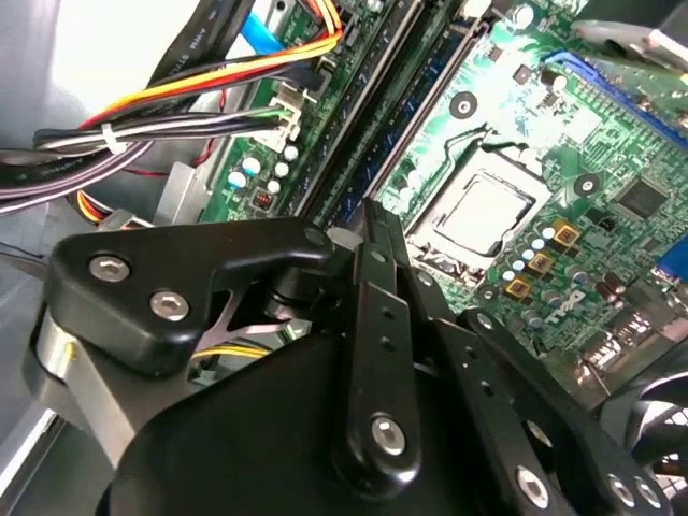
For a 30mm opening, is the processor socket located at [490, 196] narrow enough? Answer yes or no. no
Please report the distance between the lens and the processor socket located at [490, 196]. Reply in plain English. The depth of the processor socket located at [490, 196] is 0.199m.
